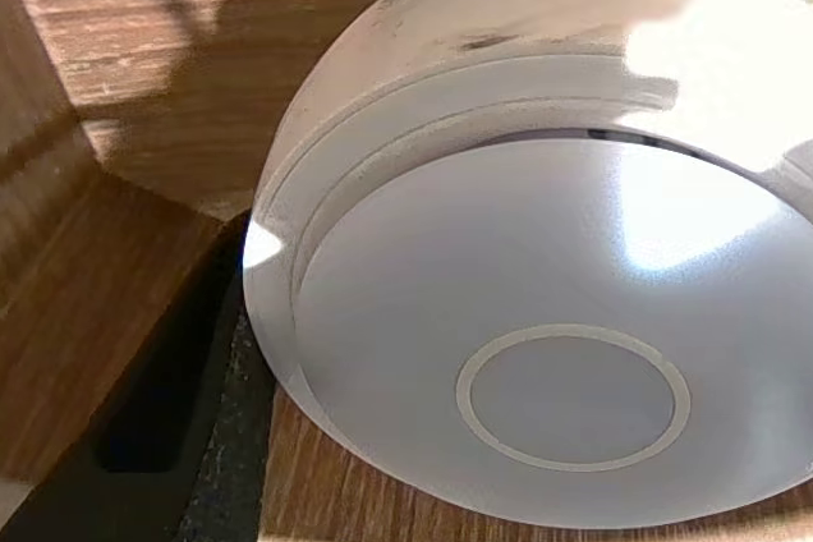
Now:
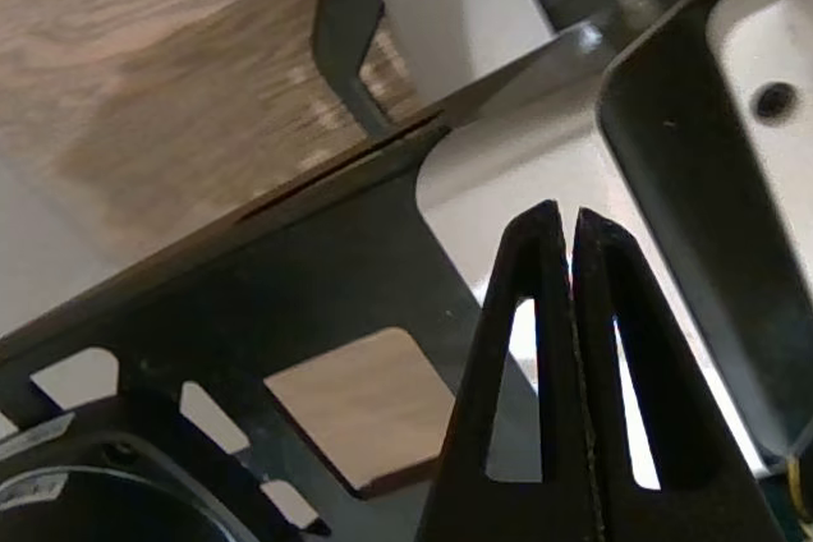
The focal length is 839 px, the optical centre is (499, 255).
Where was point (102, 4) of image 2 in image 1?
out of view
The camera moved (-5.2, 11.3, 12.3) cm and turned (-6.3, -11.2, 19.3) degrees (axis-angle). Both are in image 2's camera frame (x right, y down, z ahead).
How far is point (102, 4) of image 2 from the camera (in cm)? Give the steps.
Match in image 1: out of view, so can't triangulate
Estimated depth ≈ 78.0 cm
